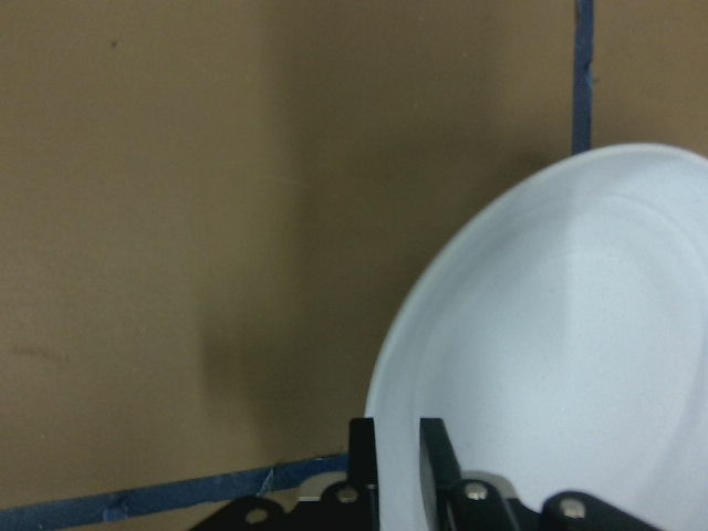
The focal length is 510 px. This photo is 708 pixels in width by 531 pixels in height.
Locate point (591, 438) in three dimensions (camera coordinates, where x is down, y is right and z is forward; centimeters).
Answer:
(7.6, 10.4, 22.7)

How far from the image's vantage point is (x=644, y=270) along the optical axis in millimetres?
224

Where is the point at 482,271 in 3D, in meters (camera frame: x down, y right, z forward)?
(0.002, 0.048, 0.197)

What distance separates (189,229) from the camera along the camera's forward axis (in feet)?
0.567

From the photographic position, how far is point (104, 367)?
0.168 m

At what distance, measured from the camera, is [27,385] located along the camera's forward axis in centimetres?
16.1

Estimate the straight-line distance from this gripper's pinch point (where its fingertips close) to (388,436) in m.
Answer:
0.025

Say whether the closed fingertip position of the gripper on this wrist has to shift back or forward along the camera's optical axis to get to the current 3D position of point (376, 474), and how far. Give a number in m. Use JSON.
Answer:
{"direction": "back", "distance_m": 0.035}

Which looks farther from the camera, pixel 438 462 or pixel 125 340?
pixel 125 340

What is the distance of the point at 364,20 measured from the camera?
0.608 ft

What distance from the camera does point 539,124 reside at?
0.211 meters

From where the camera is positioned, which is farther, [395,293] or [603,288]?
[603,288]

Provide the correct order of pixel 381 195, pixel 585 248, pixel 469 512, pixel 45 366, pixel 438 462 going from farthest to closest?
1. pixel 585 248
2. pixel 381 195
3. pixel 45 366
4. pixel 438 462
5. pixel 469 512

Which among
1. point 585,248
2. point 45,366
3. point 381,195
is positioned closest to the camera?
point 45,366

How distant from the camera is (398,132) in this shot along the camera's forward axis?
0.632ft

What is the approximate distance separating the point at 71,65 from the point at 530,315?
0.185m

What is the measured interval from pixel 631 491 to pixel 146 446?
0.214 meters

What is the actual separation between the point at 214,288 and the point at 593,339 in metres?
0.159

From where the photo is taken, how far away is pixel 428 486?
0.138 m

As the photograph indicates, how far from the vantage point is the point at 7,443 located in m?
0.161

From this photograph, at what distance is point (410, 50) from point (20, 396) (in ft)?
0.584

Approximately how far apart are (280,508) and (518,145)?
164 millimetres

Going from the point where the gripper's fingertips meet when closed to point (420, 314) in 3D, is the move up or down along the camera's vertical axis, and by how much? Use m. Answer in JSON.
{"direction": "up", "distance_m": 0.040}

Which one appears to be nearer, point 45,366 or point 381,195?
point 45,366

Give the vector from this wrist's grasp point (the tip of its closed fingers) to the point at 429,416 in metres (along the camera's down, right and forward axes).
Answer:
(-0.001, 0.015, 0.036)

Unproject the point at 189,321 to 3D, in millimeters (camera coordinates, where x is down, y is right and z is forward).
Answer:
(18, -57, 175)
